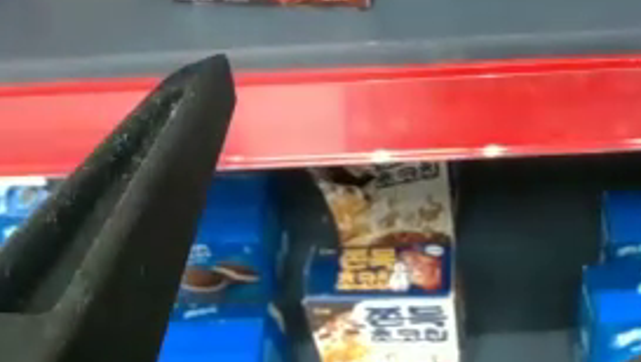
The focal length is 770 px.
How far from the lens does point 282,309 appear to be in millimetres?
700

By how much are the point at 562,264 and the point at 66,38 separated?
0.48 metres

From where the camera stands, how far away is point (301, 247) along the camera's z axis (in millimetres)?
731

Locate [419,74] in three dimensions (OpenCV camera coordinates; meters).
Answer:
(0.041, -0.044, 0.314)

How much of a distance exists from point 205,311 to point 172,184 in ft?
1.77

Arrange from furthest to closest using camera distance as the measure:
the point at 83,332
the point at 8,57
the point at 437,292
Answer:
1. the point at 437,292
2. the point at 8,57
3. the point at 83,332

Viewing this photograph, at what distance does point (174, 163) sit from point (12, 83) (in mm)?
259

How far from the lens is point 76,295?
86 millimetres

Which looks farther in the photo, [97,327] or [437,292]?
[437,292]

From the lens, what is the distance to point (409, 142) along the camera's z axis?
1.055ft

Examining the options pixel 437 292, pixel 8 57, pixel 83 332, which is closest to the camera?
pixel 83 332

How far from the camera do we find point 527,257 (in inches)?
26.83

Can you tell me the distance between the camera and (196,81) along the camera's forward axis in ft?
0.39

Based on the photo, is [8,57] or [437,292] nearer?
[8,57]

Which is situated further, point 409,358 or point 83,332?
point 409,358

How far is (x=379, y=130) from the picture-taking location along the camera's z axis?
32.2cm

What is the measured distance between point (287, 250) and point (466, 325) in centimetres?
18.1

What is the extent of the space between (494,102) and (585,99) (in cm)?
3.9

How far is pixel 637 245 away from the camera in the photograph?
0.56 meters

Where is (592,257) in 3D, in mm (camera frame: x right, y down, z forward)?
(245, 70, 666)

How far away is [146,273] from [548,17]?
25.6 centimetres

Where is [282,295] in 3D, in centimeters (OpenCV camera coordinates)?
(-2.9, 10.0, 70.7)

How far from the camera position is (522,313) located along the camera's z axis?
0.65 m
